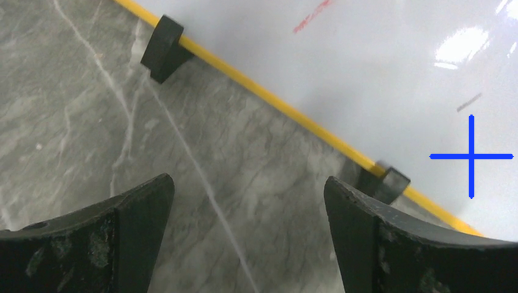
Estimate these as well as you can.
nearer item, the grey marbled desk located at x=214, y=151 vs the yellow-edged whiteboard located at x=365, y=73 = the yellow-edged whiteboard
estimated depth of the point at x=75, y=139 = 154 millimeters
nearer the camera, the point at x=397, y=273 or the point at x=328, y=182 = the point at x=397, y=273
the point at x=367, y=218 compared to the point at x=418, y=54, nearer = the point at x=367, y=218
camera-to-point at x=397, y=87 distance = 133 millimeters
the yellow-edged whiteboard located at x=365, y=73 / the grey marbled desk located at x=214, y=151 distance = 98 millimeters
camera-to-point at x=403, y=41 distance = 124 millimeters
